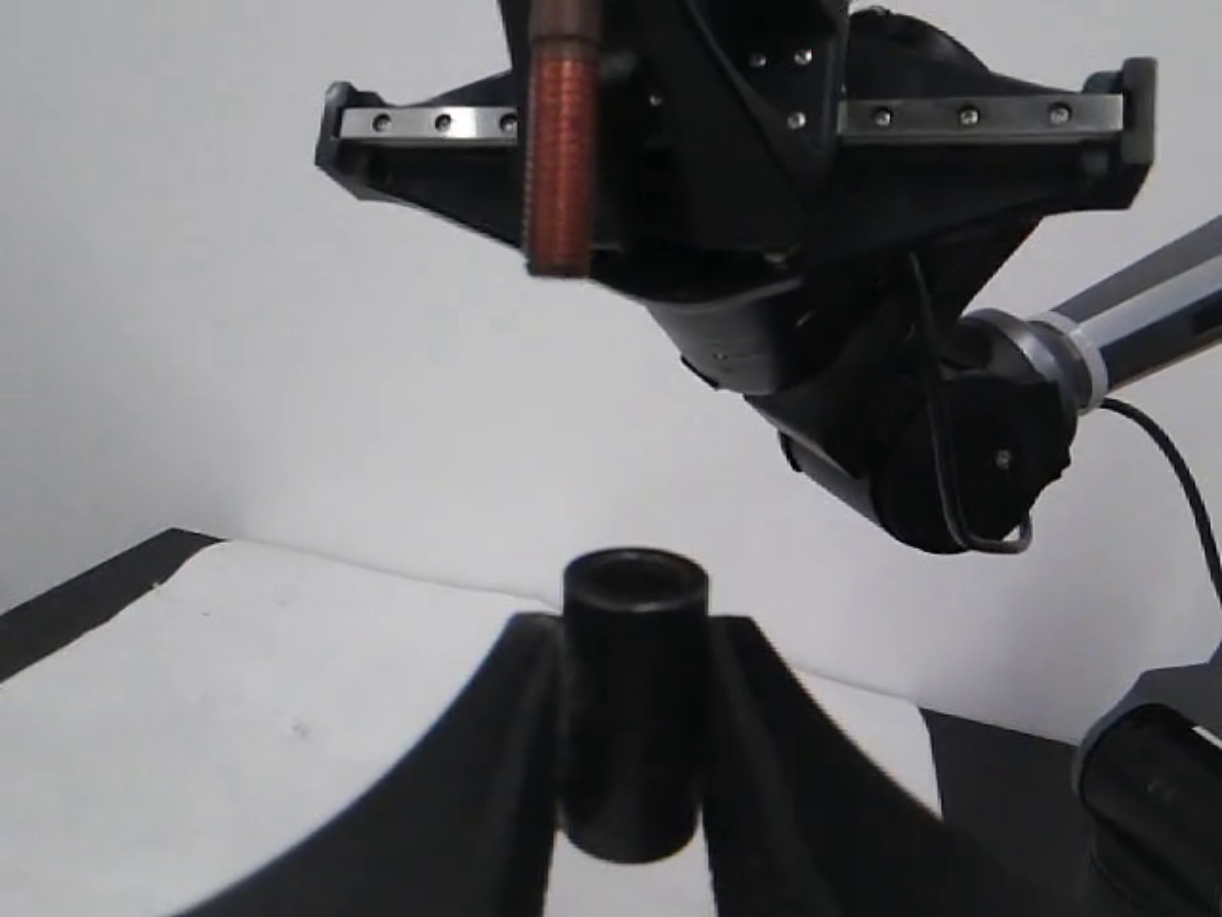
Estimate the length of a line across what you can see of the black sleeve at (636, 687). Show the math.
True span ≈ 3.4 cm
Edge pixels: (636, 549), (636, 862)
Span in pixels = 862 - 549 = 313 px
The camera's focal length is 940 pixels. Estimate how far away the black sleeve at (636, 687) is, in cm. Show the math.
Distance from the camera = focal length * true span / span in pixels = 940 * 3.4 / 313 = 10.2 cm
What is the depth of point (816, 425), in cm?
27.1
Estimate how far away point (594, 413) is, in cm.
71.2
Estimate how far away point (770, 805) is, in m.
0.077
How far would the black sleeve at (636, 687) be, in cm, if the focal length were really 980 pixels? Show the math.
Distance from the camera = focal length * true span / span in pixels = 980 * 3.4 / 313 = 10.6 cm
